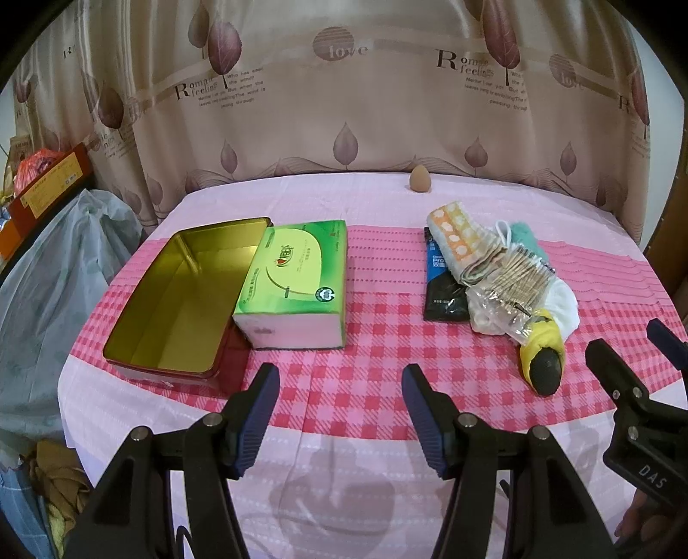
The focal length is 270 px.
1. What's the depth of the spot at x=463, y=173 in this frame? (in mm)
487 millimetres
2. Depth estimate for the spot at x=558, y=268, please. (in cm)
29.6 centimetres
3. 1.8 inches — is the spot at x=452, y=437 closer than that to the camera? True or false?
False
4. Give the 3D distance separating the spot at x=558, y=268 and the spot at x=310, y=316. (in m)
0.370 metres
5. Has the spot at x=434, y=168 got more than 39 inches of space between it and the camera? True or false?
False
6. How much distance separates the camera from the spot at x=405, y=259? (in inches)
13.1 inches
